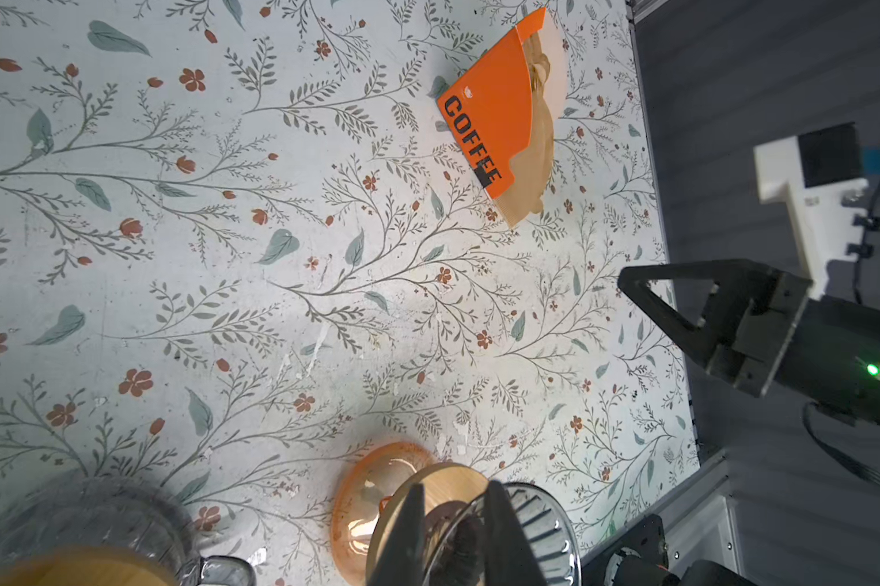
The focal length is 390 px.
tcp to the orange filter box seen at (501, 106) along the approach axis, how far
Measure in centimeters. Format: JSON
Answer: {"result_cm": 31.8}
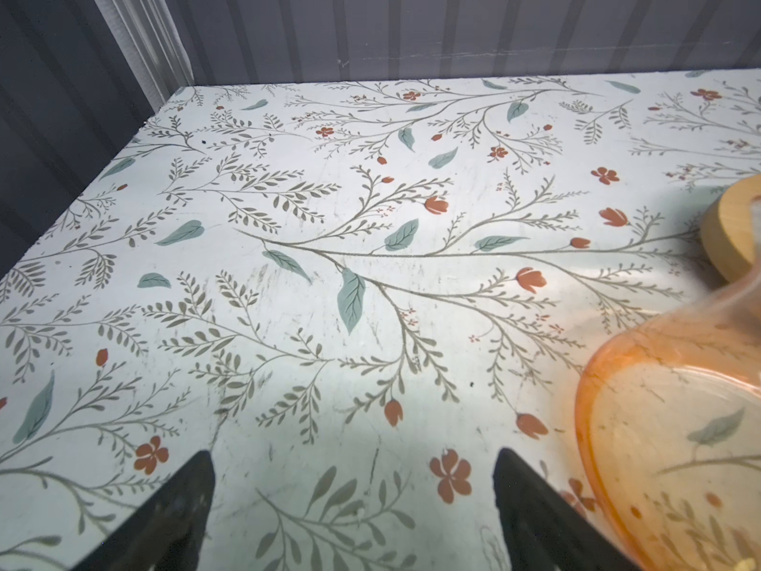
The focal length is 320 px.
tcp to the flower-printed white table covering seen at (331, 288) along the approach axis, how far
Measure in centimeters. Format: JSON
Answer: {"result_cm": 10.3}
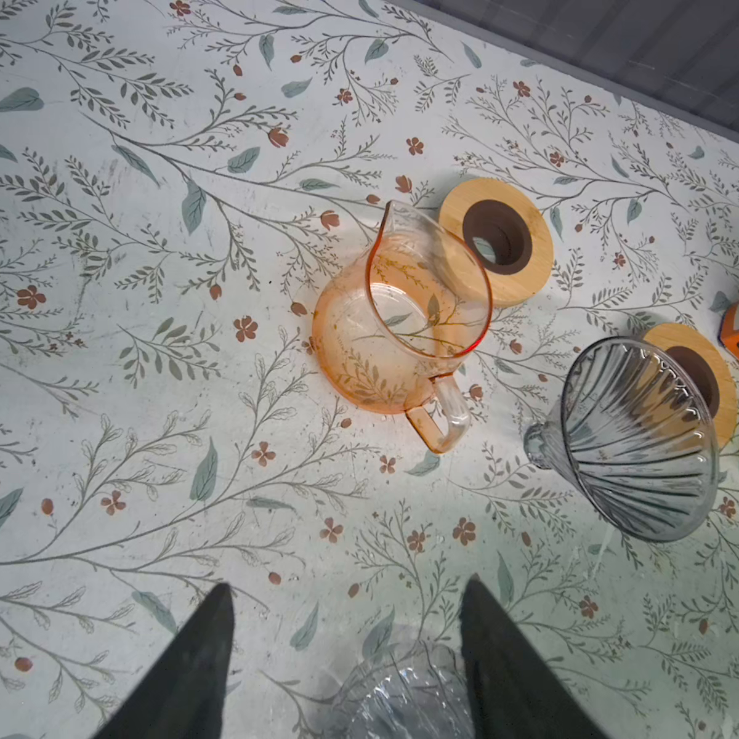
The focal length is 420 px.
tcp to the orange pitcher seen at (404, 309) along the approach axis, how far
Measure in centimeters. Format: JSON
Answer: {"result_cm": 23.9}
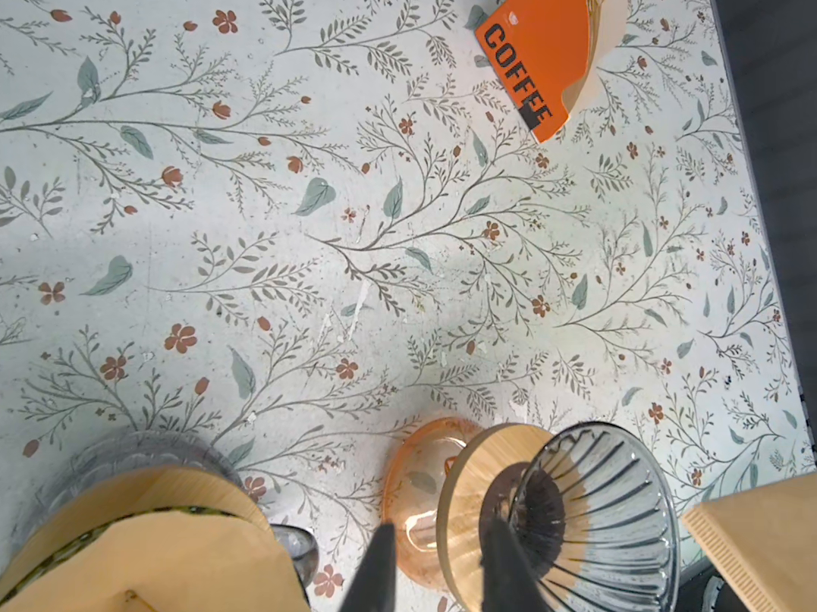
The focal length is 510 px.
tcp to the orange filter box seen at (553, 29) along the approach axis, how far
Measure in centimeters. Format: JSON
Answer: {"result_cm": 37.3}
